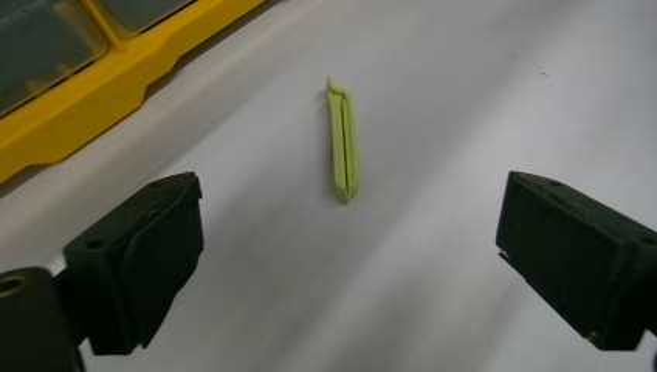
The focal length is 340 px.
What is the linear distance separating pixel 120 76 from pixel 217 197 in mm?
78

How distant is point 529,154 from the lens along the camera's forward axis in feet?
0.524

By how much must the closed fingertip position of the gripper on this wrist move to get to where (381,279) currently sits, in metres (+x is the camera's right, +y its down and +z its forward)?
(0.011, 0.036, 0.023)

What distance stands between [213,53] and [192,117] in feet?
0.158

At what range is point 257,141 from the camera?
168 mm

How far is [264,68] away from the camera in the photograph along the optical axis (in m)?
0.192

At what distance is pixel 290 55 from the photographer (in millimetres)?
197

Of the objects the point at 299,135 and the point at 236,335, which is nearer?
the point at 236,335

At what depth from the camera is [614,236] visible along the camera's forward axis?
6.1 centimetres

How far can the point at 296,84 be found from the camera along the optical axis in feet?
0.609

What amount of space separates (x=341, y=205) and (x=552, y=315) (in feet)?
0.302

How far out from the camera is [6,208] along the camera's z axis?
156 mm

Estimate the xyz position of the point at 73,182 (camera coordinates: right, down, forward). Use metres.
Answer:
(-0.124, -0.002, 0.162)

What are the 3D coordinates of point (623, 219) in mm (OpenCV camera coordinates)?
(59, 7, 67)

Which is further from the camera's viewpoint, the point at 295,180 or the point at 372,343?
the point at 295,180

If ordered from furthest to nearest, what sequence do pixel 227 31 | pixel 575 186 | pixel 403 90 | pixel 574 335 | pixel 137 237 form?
pixel 227 31 > pixel 403 90 > pixel 575 186 > pixel 574 335 > pixel 137 237

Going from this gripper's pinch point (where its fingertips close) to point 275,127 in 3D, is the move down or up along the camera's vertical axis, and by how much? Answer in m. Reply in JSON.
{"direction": "up", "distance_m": 0.032}

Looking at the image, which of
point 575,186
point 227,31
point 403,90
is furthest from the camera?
point 227,31

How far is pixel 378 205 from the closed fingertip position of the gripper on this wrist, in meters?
0.041

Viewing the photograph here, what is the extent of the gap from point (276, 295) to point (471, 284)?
0.078 meters

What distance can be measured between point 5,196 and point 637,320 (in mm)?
233

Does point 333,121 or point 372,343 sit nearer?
point 372,343

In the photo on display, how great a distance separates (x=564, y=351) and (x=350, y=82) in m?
0.152

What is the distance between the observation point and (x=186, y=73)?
19.3cm

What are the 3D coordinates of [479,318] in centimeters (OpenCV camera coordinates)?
(5.7, 5.0, 12.7)

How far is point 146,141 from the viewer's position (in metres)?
0.171

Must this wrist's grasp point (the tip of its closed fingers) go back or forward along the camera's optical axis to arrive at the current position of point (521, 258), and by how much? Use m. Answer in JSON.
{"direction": "back", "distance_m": 0.026}
